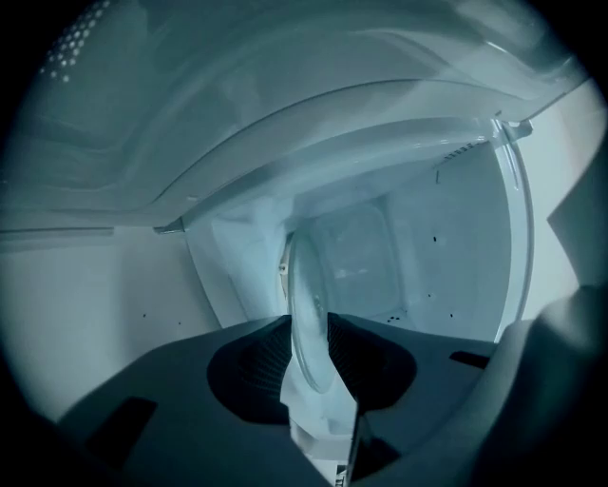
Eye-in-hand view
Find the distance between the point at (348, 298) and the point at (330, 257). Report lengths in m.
The segment joining the point at (348, 298) and the point at (330, 257) has a length of 0.110 m.
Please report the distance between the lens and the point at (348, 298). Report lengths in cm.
The camera sees the point at (348, 298) at a depth of 32.6 cm.
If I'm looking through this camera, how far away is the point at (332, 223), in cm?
Along the camera's viewing axis, the point at (332, 223) is 31.4 cm out.
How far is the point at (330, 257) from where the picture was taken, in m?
From where the picture was taken, the point at (330, 257) is about 0.325 m away.
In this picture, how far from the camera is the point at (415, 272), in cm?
The camera sees the point at (415, 272) at a depth of 23.7 cm.
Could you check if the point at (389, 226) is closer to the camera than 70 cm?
yes
